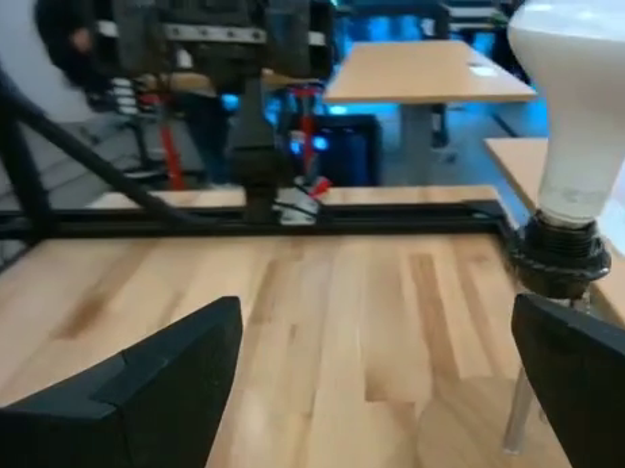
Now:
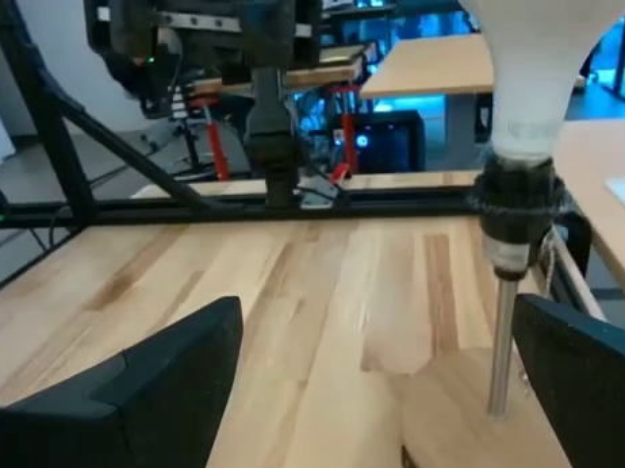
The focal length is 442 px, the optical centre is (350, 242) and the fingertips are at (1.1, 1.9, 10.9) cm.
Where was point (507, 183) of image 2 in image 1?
[553, 241]
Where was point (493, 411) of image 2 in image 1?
[509, 446]
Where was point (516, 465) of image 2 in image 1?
out of view
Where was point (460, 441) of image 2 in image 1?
out of view
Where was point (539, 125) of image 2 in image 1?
[594, 192]
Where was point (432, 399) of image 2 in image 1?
[447, 431]
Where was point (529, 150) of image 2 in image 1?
[577, 214]
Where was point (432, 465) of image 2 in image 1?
out of view
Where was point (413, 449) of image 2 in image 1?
out of view
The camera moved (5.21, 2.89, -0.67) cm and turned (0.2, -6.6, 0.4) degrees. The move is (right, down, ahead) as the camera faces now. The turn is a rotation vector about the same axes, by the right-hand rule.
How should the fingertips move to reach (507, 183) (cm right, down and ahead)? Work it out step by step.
Match in image 1: (553, 241)
Lens distortion: small
Without the rotation = (553, 241) rotated by (-0.2, 6.6, -0.4) degrees = (618, 241)
Parallax in x = 618 - 507 = 111 px
Pixels from centre = 618 - 350 = 268 px
Depth = (focal length × move right - pixels from centre × move ahead) / parallax = (442 × 5.21 - 268 × (-0.67)) / 111 = (2302.82 - (-179.56)) / 111 = 2482.38 / 111 = 22.4 cm
Right of the camera = (x - centre x) × depth / focal length = (507 - 350) × 22.4 / 442 = 8.0 cm
Down from the camera = (y - centre y) × depth / focal length = (183 - 242) × 22.4 / 442 = -3.0 cm
Offset = (right, down, depth) - fingertips = (8.0, -3.0, 22.4) - (1.1, 1.9, 10.9) = (6.9, -4.9, 11.5) cm
Would closing now pinch that exact spot? no
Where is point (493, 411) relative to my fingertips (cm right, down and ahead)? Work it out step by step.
Match in image 1: (509, 446)
Lens distortion: small
Without the rotation = (509, 446) rotated by (-0.2, 6.6, -0.4) degrees = (571, 457)
Parallax in x = 571 - 493 = 78 px
Pixels from centre = 571 - 350 = 221 px
Depth = (focal length × move right - pixels from centre × move ahead) / parallax = (442 × 5.21 - 221 × (-0.67)) / 78 = (2302.82 - (-148.07)) / 78 = 2450.89 / 78 = 31.4 cm
Right of the camera = (x - centre x) × depth / focal length = (493 - 350) × 31.4 / 442 = 10.2 cm
Down from the camera = (y - centre y) × depth / focal length = (411 - 242) × 31.4 / 442 = 12.0 cm
Offset = (right, down, depth) - fingertips = (10.2, 12.0, 31.4) - (1.1, 1.9, 10.9) = (9.1, 10.1, 20.5) cm
Would closing now pinch that exact spot? no
